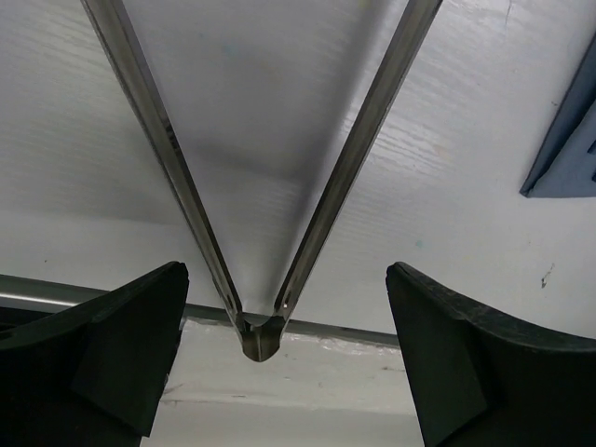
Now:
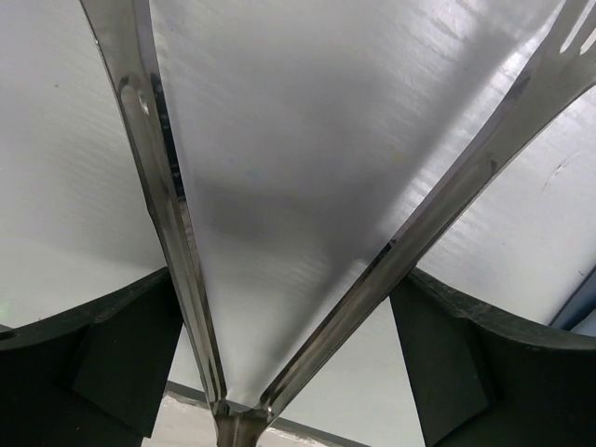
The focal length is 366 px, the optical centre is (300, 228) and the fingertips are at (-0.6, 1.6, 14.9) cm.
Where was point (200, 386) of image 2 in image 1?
[220, 303]
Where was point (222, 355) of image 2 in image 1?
[234, 279]
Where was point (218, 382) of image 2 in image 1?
[234, 304]
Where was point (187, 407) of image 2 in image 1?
[209, 327]
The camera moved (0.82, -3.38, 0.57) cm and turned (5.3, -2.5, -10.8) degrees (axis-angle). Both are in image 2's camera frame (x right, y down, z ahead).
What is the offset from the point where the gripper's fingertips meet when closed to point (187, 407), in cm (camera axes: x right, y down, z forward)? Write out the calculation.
Same point in image 1: (209, 327)
Lens distortion: small
With the camera's turn undone = (209, 327) rotated by (-5.3, 2.5, 10.8) degrees = (203, 345)
Disparity in y = 345 - 407 = -62 px
Pixels from centre = 345 - 228 = 117 px
Depth = (focal length * move down - pixels from centre * move ahead) / disparity = (366 * (-3.38) - 117 * 0.57) / (-62) = (-1237.08 - 66.69) / (-62) = -1303.77 / (-62) = 21.0 cm
Right of the camera = (x - centre x) * depth / focal length = (187 - 300) * 21.0 / 366 = -6.5 cm
Down from the camera = (y - centre y) * depth / focal length = (407 - 228) * 21.0 / 366 = 10.3 cm
Offset = (right, down, depth) - fingertips = (-6.5, 10.3, 21.0) - (-0.6, 1.6, 14.9) = (-5.9, 8.7, 6.1) cm
Between the fingers? no
